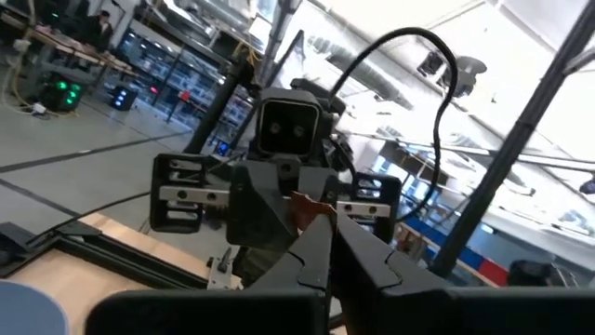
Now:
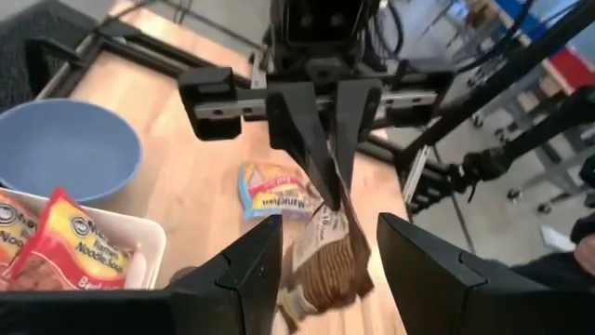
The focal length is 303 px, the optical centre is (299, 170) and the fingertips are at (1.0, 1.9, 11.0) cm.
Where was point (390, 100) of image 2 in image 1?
[348, 205]
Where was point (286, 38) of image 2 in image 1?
[258, 145]
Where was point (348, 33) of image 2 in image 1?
[308, 148]
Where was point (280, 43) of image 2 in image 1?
[253, 150]
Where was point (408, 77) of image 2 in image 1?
[362, 193]
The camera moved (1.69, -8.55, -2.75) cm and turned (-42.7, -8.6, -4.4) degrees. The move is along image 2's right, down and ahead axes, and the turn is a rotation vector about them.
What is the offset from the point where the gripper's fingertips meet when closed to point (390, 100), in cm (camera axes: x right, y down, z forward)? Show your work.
In image 1: (348, 205)
Lens distortion: small
Without the rotation = (348, 205) rotated by (42.7, 8.6, 4.4) degrees = (423, -48)
Parallax in y = -48 - 100 = -148 px
Pixels from centre = -48 - 170 = -218 px
Depth = (focal length * move down - pixels from centre * move ahead) / parallax = (303 * (-8.55) - (-218) * (-2.75)) / (-148) = (-2590.65 - 599.5) / (-148) = -3190.15 / (-148) = 21.6 cm
Right of the camera = (x - centre x) * depth / focal length = (390 - 299) * 21.6 / 303 = 6.5 cm
Down from the camera = (y - centre y) * depth / focal length = (100 - 170) * 21.6 / 303 = -5.0 cm
Offset = (right, down, depth) - fingertips = (6.5, -5.0, 21.6) - (1.0, 1.9, 11.0) = (5.5, -6.9, 10.6) cm
If I closed now, would that point be between the fingertips? no
